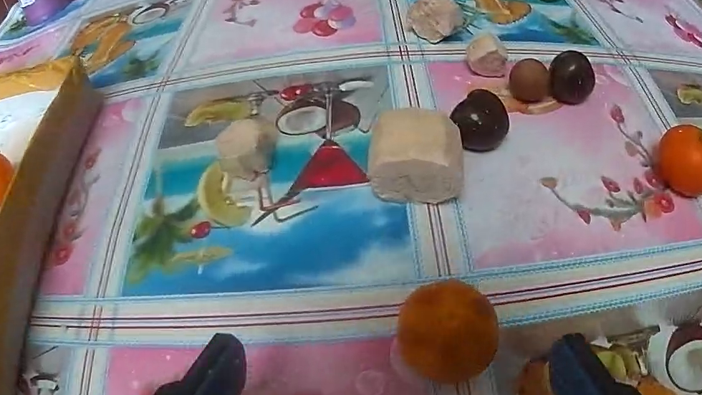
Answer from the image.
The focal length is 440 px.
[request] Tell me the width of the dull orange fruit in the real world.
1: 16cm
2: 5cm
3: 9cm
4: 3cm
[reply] 4: 3cm
